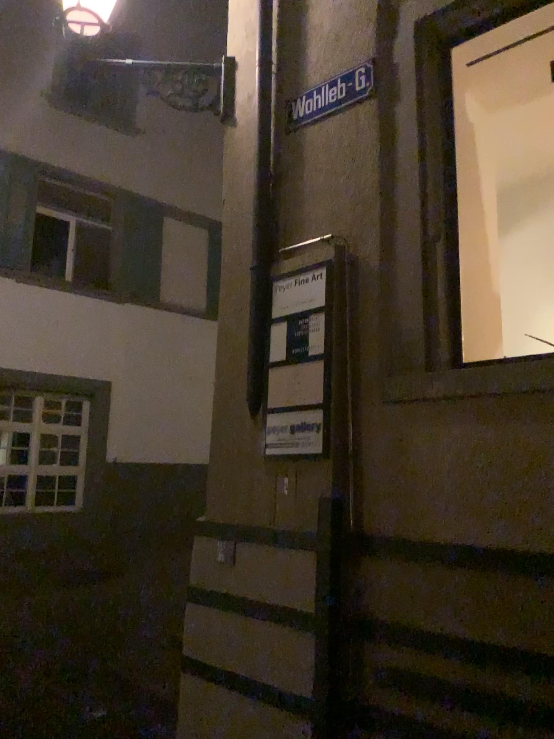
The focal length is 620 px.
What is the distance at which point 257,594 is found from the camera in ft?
9.96

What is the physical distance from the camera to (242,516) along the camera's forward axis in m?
3.24

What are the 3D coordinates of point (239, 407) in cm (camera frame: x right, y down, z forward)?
(-20, 25, 338)

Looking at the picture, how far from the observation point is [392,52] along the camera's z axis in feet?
10.5

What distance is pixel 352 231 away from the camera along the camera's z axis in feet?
10.3

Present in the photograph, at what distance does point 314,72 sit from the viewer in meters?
3.48

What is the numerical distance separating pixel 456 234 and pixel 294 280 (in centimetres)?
86

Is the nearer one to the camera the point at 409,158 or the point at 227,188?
the point at 409,158

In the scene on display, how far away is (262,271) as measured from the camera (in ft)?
11.7

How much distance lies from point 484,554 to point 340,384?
0.97m

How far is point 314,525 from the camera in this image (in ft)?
9.42

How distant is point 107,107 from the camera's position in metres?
3.91

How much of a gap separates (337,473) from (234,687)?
46.8 inches

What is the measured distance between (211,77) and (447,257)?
82.0 inches

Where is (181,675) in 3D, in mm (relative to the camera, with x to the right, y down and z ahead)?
(-507, 1693, 3322)

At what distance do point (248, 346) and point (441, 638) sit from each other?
1.76 m

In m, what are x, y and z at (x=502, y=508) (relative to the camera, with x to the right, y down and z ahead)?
(0.90, 0.58, 2.45)

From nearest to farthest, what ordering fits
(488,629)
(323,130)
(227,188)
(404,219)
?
(488,629) → (404,219) → (323,130) → (227,188)

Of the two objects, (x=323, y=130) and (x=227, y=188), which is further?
(x=227, y=188)

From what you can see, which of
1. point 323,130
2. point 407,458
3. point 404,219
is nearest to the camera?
point 407,458

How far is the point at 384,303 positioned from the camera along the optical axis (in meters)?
2.97

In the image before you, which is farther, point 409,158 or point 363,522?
point 409,158

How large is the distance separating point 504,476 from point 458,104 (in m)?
2.19
